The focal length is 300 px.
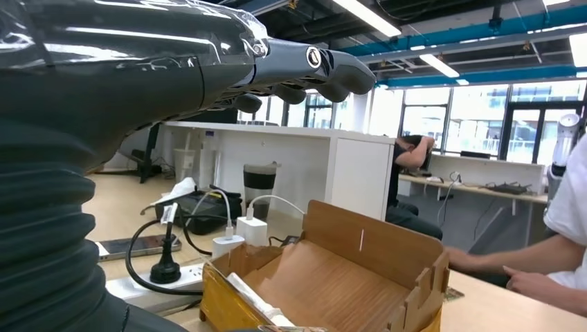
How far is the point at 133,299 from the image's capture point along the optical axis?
32.7cm
